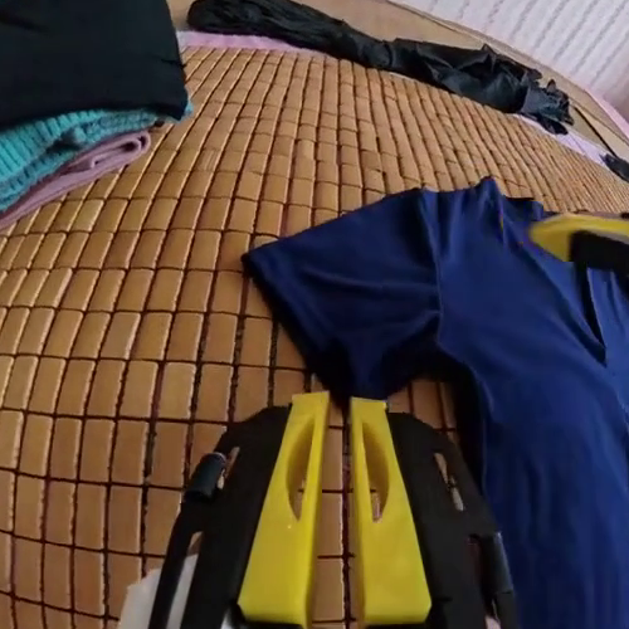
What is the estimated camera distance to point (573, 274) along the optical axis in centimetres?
37.9

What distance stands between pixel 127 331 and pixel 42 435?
0.093 metres

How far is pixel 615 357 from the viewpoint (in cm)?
32.0

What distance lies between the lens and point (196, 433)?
0.204 m

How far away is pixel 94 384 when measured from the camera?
21.1 centimetres

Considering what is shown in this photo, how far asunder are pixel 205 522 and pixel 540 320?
355mm

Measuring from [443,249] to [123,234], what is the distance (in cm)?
28.8

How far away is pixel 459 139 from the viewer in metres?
0.499

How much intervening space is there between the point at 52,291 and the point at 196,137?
0.227m

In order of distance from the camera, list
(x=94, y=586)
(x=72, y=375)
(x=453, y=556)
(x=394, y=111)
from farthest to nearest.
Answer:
(x=394, y=111) > (x=72, y=375) > (x=94, y=586) > (x=453, y=556)

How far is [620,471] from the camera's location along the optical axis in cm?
23.9

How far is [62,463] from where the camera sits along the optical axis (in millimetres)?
180

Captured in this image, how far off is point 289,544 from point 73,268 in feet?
0.962

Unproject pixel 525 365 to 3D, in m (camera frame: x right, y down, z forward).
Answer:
(0.188, 0.038, 0.279)

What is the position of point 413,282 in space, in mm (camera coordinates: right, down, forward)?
(84, -29, 299)

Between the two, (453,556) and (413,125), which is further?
(413,125)

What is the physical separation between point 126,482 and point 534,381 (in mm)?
327

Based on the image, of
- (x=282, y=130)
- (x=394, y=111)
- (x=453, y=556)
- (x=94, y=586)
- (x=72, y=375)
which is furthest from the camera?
(x=394, y=111)

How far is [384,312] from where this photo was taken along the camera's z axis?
0.277 meters

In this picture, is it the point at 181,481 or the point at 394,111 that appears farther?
the point at 394,111

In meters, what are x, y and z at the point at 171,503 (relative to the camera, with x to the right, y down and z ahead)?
(-0.087, 0.107, 0.180)

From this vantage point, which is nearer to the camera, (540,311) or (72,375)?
(72,375)

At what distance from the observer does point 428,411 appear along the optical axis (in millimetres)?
238
